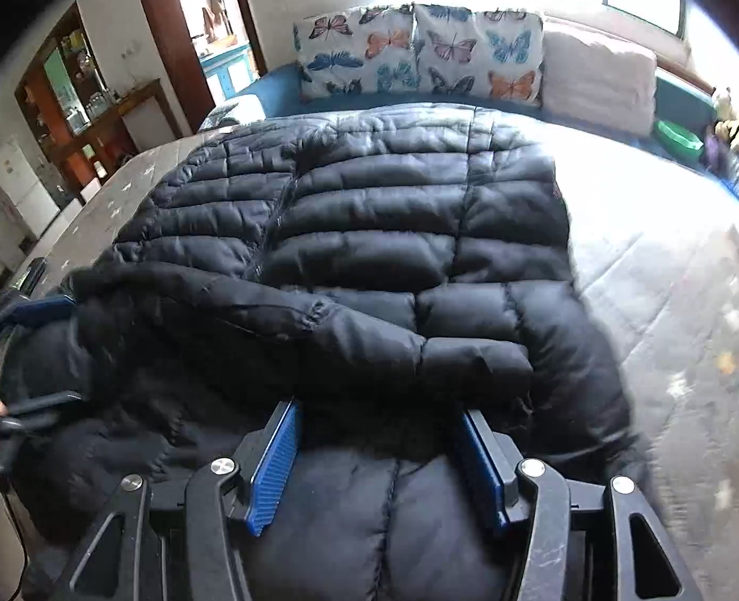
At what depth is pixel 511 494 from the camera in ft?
0.20

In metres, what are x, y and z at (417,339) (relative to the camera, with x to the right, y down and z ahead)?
(0.017, 0.014, 0.112)

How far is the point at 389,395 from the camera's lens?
11.3 cm

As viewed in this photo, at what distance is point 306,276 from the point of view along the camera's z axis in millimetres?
189

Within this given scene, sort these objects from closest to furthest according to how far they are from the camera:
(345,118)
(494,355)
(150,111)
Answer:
(494,355) < (345,118) < (150,111)

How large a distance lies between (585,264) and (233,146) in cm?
36.4

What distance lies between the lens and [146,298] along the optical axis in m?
0.14

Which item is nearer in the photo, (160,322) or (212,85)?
(160,322)

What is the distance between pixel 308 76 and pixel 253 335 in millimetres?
1624

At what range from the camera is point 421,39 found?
42.76 inches

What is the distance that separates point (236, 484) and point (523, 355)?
0.321ft

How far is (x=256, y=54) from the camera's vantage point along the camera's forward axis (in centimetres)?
139.6

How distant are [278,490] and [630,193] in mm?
376

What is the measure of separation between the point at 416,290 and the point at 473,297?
1.64 inches

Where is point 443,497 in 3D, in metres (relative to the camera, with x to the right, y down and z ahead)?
(0.023, 0.061, 0.085)

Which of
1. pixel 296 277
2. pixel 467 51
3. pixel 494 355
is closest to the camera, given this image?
pixel 494 355

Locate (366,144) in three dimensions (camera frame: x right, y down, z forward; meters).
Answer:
(-0.003, -0.134, 0.253)

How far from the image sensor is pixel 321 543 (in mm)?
77

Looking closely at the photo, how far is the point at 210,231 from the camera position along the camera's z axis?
0.749 feet

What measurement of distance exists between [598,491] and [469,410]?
0.170ft

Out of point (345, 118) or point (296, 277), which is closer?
point (296, 277)

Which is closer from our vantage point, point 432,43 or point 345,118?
point 345,118

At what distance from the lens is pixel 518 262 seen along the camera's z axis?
15.6 centimetres
